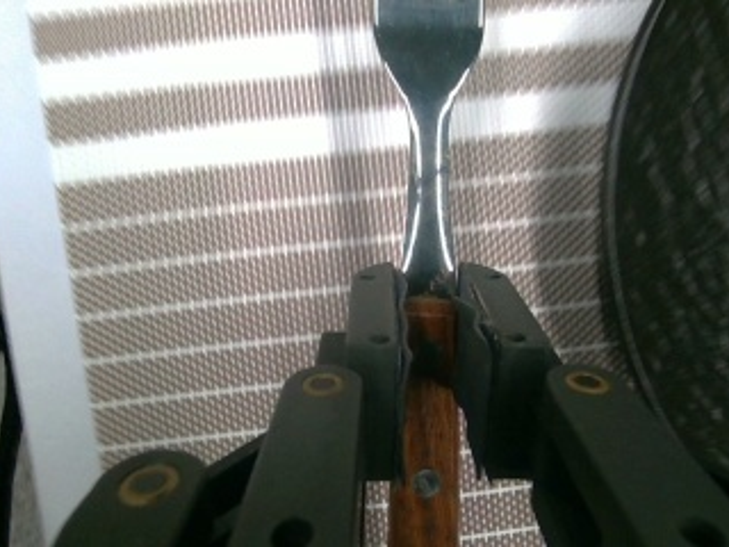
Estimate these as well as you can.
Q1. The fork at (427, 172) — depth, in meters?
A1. 0.094 m

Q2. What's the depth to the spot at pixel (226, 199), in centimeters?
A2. 14.0 cm

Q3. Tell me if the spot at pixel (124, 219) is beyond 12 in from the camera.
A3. No

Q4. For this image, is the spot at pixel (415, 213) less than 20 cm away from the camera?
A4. Yes

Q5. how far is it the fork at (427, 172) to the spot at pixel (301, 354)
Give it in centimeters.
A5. 7.3 cm

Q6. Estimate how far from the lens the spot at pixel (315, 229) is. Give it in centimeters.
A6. 14.1 cm

